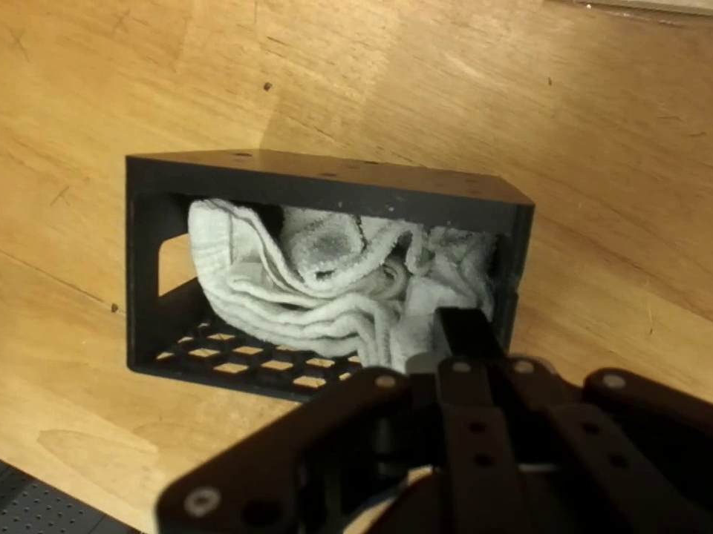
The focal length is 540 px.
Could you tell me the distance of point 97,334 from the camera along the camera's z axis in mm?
356

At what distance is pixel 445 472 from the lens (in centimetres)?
8.7

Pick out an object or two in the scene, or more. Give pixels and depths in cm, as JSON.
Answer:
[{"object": "black open-topped box", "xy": [330, 188], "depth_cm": 17.4}, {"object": "white cloth", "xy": [308, 297], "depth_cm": 22.5}]

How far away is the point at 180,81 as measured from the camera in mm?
309

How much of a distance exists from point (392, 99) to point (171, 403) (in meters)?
0.237

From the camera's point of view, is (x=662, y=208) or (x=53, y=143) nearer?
(x=662, y=208)

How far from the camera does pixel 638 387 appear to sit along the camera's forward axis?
0.383 ft

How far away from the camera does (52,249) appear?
0.347 m

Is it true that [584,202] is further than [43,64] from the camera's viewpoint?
No

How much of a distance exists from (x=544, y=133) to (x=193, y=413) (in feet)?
0.896

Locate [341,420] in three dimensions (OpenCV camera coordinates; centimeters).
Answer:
(-0.3, 3.0, 10.5)

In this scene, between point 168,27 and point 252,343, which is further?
point 168,27

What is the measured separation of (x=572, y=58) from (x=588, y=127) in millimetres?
35

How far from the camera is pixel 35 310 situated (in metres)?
0.359

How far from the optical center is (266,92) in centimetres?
30.2

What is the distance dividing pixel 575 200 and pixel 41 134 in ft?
1.023

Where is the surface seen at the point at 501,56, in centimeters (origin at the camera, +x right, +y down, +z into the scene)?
(7.4, -10.8, 27.8)

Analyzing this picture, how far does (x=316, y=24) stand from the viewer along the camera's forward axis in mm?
290
